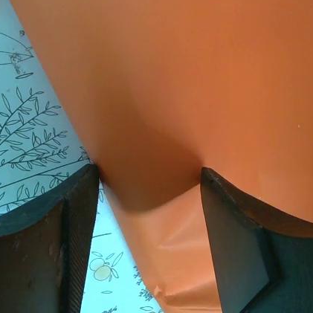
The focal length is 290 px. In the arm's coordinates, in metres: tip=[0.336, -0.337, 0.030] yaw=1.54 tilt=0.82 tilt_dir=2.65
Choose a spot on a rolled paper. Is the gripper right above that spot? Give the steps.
Rolled paper: at (224, 68)
Spot straight below the gripper: (143, 168)
Error right in the picture ~ 0.043 m
Error up in the picture ~ 0.053 m
Picture right, in the arm's axes = (cos(yaw), sin(yaw)) = (cos(1.54), sin(1.54)) = (0.031, 1.000)
Picture up, in the arm's axes = (-sin(yaw), cos(yaw)) = (-1.000, 0.031)
Move = error right * picture right + error up * picture up = 0.043 * (0.031, 1.000) + 0.053 * (-1.000, 0.031) = (-0.052, 0.045) m
Goal = tip + move = (0.336, -0.337) + (-0.052, 0.045) = (0.284, -0.292) m
Distance to move = sqrt((-0.052)**2 + 0.045**2) = 0.069 m
Lined up (within 0.02 m)? 0.069 >= 0.02, so no
